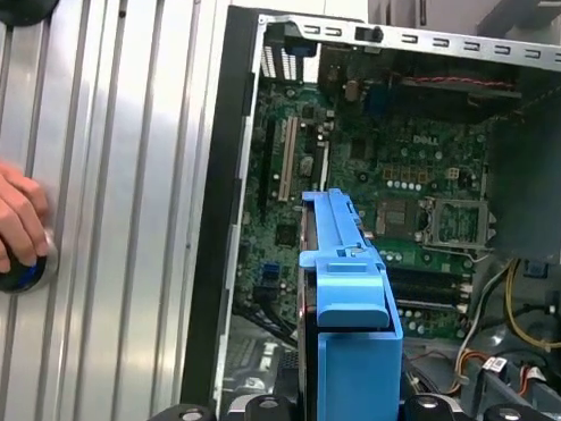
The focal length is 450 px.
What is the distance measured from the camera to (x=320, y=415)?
0.361 ft

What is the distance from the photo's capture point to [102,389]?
1.605 feet

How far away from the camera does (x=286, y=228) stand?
0.461 metres

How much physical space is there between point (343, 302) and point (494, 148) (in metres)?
0.409

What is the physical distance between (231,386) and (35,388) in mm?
284

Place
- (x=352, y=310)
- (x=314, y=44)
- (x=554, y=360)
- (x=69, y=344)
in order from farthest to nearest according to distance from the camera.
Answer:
1. (x=69, y=344)
2. (x=554, y=360)
3. (x=314, y=44)
4. (x=352, y=310)

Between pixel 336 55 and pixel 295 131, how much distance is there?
4.18 inches

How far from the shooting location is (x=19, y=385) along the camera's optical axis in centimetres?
49.3

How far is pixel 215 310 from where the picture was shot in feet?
1.012

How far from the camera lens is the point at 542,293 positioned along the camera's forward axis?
45.8 centimetres

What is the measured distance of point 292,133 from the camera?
1.486ft

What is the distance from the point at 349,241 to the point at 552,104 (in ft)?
0.974

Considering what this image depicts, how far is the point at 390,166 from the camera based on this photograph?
1.505ft

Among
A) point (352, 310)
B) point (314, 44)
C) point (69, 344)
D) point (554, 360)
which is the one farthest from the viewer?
point (69, 344)

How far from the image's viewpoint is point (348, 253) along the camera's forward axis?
130 millimetres

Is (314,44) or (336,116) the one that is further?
(336,116)

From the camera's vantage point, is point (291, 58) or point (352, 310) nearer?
point (352, 310)

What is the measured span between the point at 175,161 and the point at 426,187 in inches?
10.48

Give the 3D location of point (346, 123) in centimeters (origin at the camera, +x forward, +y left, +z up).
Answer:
(46.2, -6.9, 9.1)

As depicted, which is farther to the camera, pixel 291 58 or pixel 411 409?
pixel 291 58

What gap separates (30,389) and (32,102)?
30.6 centimetres

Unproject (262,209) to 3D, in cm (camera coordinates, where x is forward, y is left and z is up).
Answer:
(46.0, 1.7, 0.1)

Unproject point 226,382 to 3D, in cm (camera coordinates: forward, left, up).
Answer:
(33.1, 3.9, -12.5)
